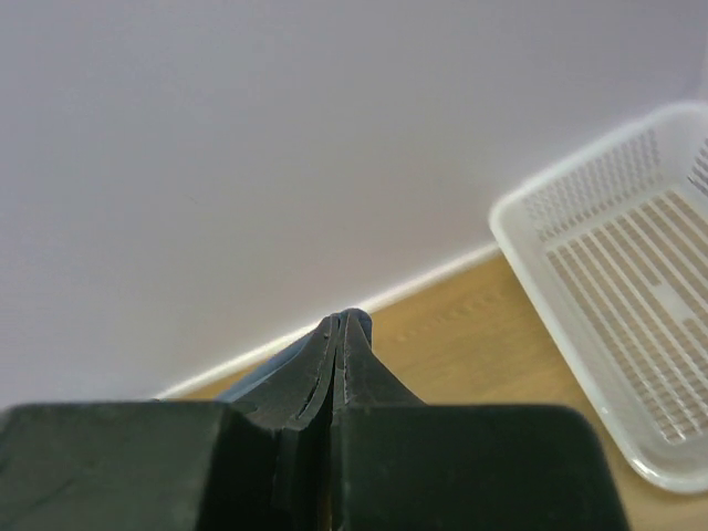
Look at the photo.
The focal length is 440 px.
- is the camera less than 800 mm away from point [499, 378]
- Yes.
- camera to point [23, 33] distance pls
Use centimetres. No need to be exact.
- 32 cm.
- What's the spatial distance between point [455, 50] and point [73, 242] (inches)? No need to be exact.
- 18 in.
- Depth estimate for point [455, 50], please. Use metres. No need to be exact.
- 0.39 m.
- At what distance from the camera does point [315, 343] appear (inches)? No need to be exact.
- 4 in.
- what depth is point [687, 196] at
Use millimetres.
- 535 mm.
